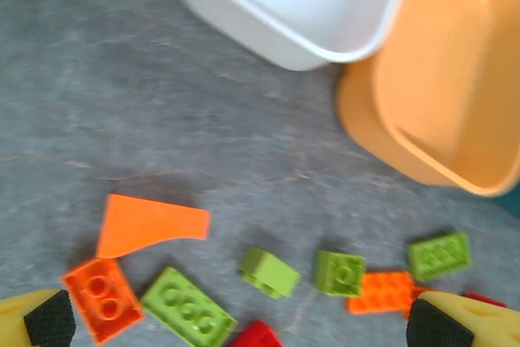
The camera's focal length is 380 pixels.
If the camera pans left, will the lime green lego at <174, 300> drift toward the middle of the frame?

Yes.

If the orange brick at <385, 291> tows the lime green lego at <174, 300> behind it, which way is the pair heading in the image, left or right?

Right.

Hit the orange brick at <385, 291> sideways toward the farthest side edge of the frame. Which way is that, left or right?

Left.

